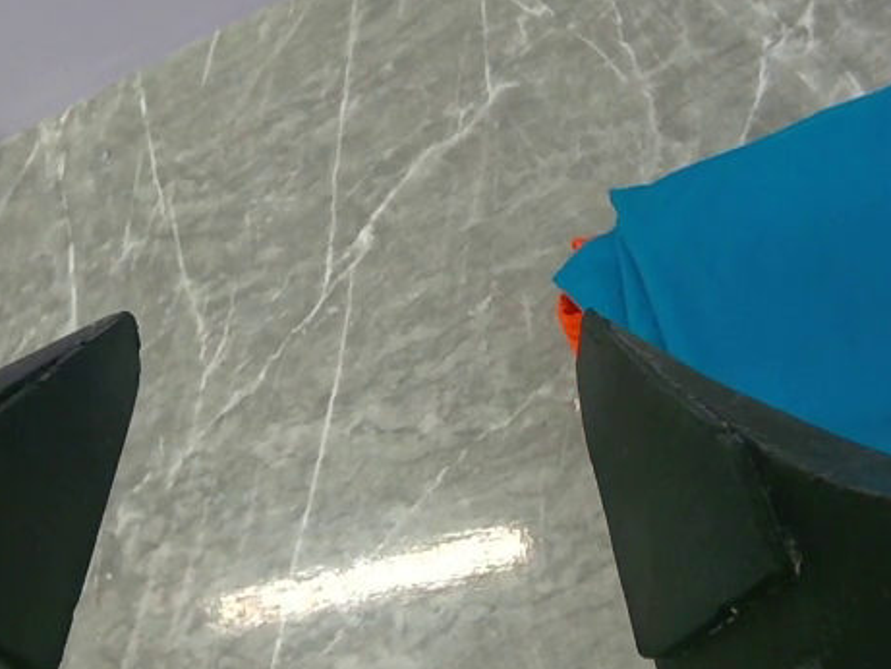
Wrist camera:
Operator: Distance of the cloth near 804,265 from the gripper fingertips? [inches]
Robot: roughly 10.4 inches
